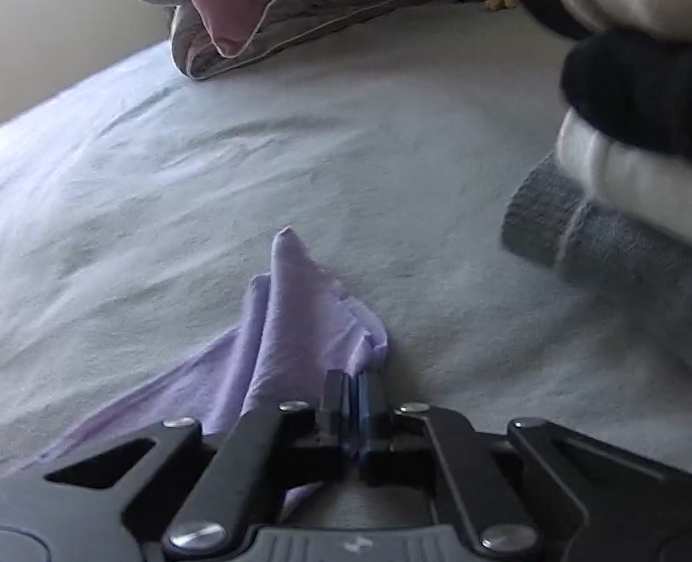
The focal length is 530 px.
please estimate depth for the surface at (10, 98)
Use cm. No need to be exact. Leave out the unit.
190
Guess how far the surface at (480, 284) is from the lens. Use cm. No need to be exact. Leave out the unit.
20
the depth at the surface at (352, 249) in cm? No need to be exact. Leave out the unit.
24
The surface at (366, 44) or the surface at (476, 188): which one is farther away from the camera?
surface at (366, 44)
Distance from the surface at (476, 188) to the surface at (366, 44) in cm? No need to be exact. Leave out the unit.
34
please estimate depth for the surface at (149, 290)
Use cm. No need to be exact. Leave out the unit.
26
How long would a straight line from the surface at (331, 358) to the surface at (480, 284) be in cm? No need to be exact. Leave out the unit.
7
